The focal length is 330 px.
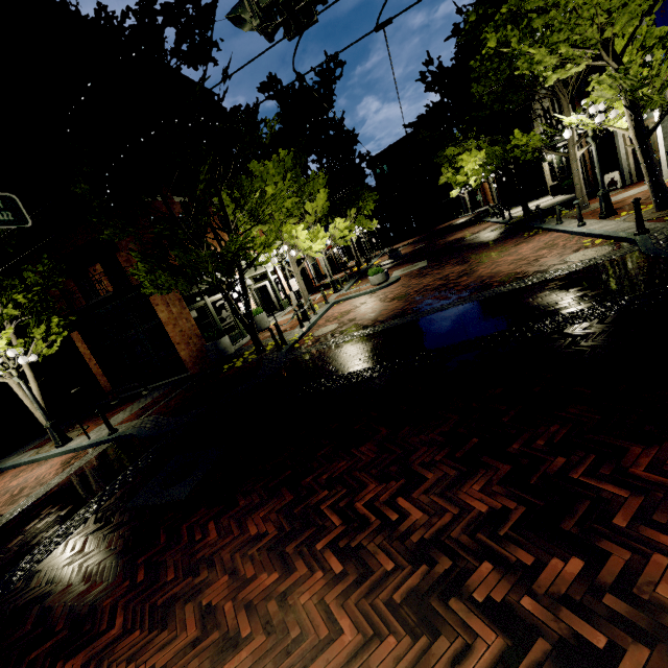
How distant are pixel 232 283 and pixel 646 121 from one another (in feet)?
59.4

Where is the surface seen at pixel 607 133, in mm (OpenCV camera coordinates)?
(13715, -10057, 16719)

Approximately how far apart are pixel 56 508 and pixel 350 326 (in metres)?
8.66

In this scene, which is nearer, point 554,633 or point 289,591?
point 554,633

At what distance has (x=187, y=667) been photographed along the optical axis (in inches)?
106

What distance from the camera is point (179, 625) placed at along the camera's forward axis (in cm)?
308

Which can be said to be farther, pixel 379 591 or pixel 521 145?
pixel 521 145

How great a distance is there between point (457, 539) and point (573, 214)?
15.8 meters

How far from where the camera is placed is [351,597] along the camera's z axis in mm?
2701

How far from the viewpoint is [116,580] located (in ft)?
13.1

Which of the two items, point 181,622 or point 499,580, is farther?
point 181,622

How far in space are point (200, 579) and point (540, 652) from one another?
3.10m

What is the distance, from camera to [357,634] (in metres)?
2.44

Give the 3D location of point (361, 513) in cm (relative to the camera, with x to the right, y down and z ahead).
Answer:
(29, 187, 349)

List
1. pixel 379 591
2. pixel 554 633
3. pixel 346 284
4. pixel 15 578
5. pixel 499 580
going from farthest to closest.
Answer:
pixel 346 284
pixel 15 578
pixel 379 591
pixel 499 580
pixel 554 633

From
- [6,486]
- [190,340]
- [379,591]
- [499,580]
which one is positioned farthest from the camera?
[190,340]

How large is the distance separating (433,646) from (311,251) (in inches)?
609

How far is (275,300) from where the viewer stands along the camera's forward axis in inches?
843

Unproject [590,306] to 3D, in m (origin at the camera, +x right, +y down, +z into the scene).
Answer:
(4.48, -0.48, 5.84)

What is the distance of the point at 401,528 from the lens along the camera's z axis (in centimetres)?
312

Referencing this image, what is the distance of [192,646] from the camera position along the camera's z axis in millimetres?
2842

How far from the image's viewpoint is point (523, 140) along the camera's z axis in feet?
45.4

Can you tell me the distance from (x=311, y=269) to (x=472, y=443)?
29.7 meters
